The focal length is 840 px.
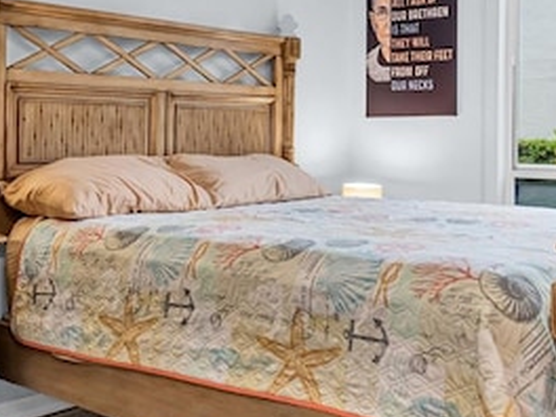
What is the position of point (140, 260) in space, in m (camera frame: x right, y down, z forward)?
(-0.44, 0.16, 2.77)

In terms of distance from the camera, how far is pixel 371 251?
229 cm

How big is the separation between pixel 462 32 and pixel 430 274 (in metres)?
2.85

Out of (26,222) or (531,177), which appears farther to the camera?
(531,177)

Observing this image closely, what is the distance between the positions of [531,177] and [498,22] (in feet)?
2.87

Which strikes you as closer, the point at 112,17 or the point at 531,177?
the point at 112,17

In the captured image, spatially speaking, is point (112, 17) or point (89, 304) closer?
point (89, 304)

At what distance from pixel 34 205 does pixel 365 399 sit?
1.68 meters

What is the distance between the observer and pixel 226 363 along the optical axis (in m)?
2.48

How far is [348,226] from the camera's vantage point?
2.89 m

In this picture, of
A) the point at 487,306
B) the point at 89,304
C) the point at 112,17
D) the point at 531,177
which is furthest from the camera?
the point at 531,177

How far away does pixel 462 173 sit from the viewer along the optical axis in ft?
15.1

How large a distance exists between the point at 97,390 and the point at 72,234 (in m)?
0.54

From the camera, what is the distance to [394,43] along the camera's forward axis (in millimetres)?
4859

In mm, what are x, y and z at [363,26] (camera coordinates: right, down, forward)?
(522, -1111, 5007)

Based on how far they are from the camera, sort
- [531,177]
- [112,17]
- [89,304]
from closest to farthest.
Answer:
[89,304]
[112,17]
[531,177]

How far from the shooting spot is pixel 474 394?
6.21ft

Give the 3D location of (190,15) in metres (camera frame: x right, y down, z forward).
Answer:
(-0.43, -0.96, 4.16)

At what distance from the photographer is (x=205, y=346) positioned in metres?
2.54

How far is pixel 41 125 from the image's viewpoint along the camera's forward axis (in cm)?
356

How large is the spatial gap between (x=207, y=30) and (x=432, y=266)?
2447mm

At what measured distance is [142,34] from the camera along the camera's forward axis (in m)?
3.88

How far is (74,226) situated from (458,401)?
167cm
